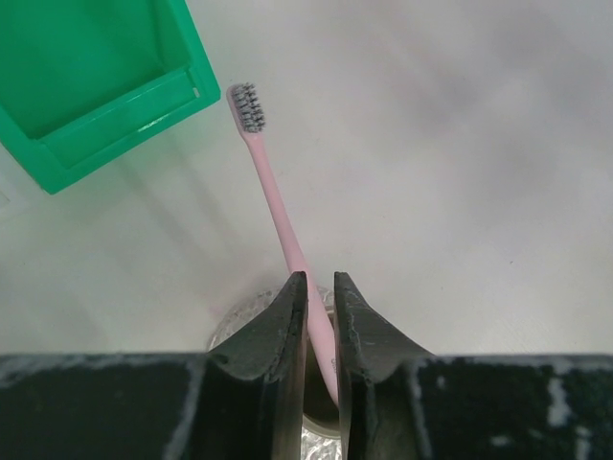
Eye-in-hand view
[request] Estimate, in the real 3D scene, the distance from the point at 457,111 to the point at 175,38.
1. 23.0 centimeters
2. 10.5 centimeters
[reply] 1. 23.0 centimeters
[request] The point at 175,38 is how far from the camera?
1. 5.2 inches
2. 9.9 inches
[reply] 2. 9.9 inches
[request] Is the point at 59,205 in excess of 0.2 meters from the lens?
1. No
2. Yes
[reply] 2. Yes
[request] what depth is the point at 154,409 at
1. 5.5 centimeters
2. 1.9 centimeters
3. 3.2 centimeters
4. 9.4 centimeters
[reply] 3. 3.2 centimeters
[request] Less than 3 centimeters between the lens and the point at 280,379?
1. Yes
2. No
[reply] 2. No
